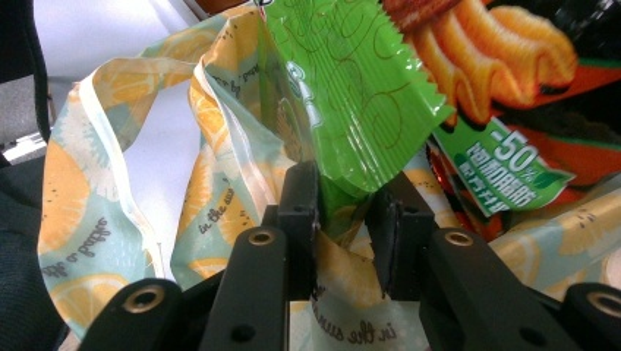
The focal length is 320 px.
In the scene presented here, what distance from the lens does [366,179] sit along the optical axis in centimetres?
8.2

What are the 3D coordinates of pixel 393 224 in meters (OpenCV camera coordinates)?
(0.021, 0.012, 0.079)

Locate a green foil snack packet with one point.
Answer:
(344,94)

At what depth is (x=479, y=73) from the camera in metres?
0.139

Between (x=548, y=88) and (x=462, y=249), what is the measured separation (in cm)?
9.6

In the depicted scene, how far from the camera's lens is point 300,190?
0.281 feet

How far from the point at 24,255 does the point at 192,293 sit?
27.0cm

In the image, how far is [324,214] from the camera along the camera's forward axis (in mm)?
92

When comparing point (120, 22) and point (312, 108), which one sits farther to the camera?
point (120, 22)

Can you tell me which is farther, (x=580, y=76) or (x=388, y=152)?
(x=580, y=76)

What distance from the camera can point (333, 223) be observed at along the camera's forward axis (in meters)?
0.093

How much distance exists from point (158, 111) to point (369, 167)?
10.18 inches

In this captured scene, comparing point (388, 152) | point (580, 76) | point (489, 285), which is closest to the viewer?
point (489, 285)

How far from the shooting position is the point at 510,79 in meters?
0.131

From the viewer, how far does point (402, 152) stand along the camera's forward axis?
0.252 ft

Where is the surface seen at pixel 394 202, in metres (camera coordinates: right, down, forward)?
(0.021, 0.007, 0.081)

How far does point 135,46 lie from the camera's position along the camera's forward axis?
0.360 m

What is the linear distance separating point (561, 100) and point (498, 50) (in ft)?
0.105
